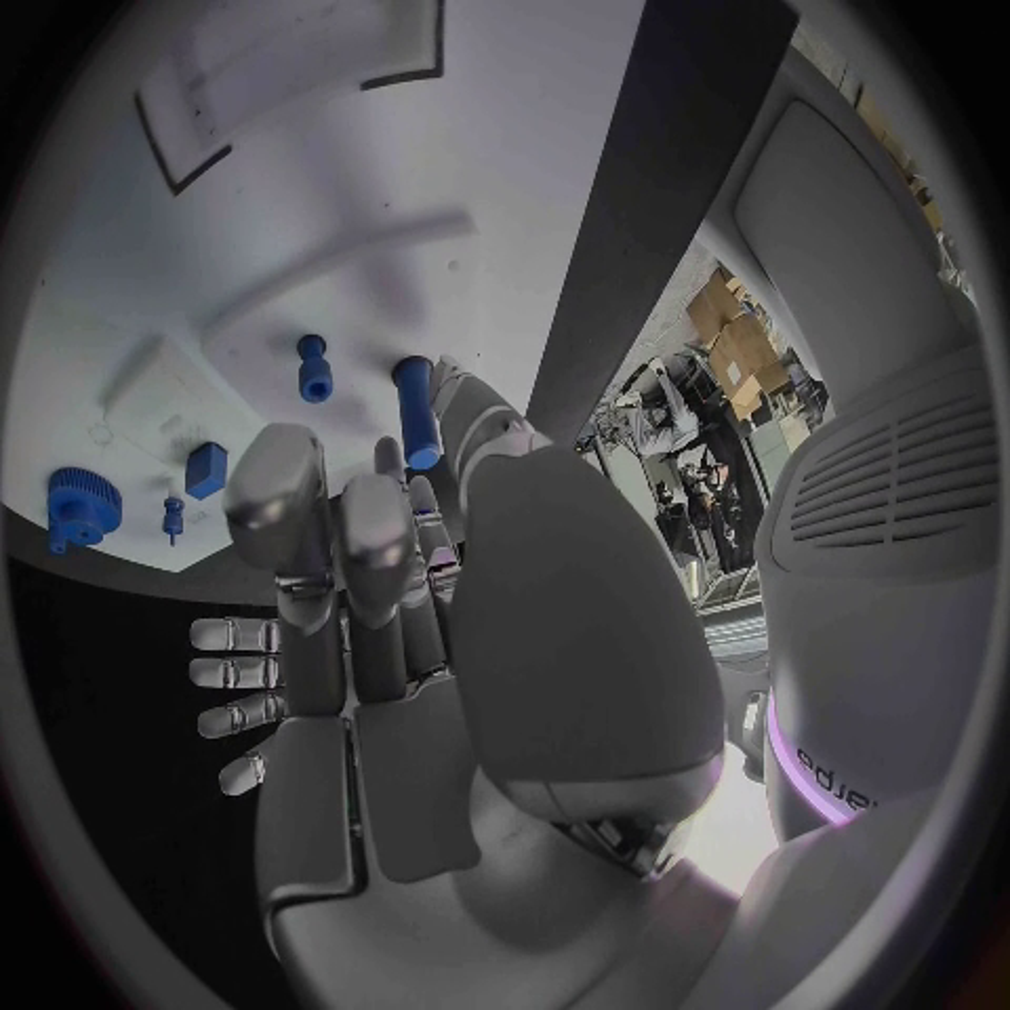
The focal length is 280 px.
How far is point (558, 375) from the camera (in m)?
0.206
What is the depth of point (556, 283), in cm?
12.3
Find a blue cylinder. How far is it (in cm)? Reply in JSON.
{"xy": [419, 411], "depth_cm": 11.9}
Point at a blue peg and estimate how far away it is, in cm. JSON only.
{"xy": [314, 369], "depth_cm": 8.6}
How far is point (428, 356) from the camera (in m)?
0.132
